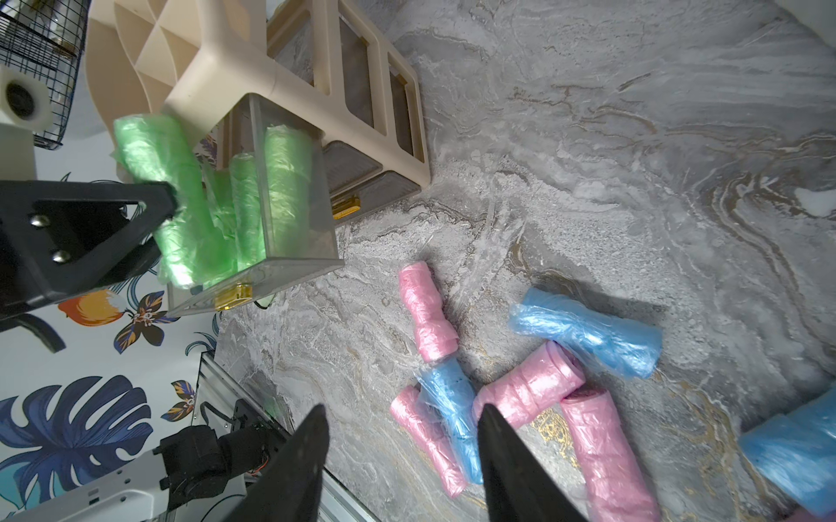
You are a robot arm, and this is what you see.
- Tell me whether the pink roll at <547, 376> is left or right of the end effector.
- Right.
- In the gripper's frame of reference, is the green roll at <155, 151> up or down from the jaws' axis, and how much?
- Up 5.8 centimetres.
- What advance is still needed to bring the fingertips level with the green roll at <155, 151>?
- ~14.9 centimetres.
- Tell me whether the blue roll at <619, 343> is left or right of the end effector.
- Right.
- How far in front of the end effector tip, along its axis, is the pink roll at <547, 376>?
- ~11.2 centimetres.
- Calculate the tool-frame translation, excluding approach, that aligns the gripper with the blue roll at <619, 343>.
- Right 15.8 centimetres, then down 6.3 centimetres.
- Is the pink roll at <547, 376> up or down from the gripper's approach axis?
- Down.
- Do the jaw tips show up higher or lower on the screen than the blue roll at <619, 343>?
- Lower.
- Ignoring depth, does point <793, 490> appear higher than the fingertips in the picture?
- No.
